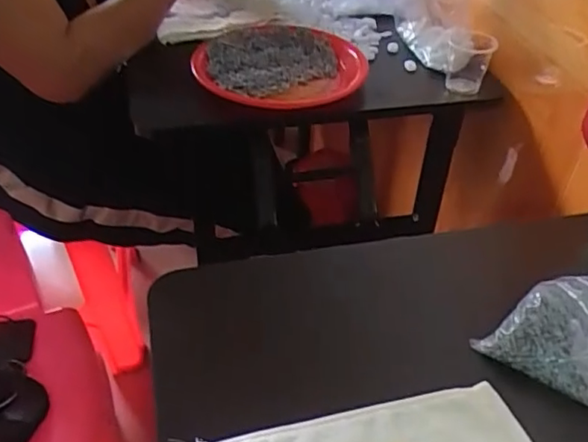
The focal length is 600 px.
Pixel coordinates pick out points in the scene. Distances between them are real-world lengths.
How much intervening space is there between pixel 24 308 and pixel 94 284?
6.97 inches

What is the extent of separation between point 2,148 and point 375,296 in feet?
2.114

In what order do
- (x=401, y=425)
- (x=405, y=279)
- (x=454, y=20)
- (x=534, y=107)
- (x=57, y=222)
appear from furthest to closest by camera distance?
(x=57, y=222) → (x=454, y=20) → (x=534, y=107) → (x=405, y=279) → (x=401, y=425)

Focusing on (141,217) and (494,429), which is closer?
(494,429)

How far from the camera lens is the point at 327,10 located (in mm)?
986

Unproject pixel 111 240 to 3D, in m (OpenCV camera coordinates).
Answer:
(-0.334, 0.035, 1.093)

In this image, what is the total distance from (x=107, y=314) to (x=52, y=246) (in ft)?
1.371

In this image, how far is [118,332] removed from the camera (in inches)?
50.78

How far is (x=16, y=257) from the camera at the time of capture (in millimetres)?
1043

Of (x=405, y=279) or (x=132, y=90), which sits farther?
(x=132, y=90)

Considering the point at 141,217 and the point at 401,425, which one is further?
the point at 141,217

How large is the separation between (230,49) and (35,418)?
0.619 metres

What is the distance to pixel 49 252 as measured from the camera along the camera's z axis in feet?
5.221

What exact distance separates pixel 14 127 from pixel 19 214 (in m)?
0.179

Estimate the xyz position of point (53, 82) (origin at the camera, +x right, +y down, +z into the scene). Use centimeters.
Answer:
(-34.1, -19.6, 84.5)

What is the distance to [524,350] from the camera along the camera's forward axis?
45.7 cm

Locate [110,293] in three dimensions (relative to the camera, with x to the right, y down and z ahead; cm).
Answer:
(-37.8, 14.9, 123.0)

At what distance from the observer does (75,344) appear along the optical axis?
1.072m

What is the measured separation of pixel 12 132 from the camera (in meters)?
0.897

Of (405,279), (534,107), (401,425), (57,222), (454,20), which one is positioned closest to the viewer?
(401,425)

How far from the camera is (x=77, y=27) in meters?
0.804

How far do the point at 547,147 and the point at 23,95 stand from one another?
2.394ft

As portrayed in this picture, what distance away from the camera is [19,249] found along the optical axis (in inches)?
41.08
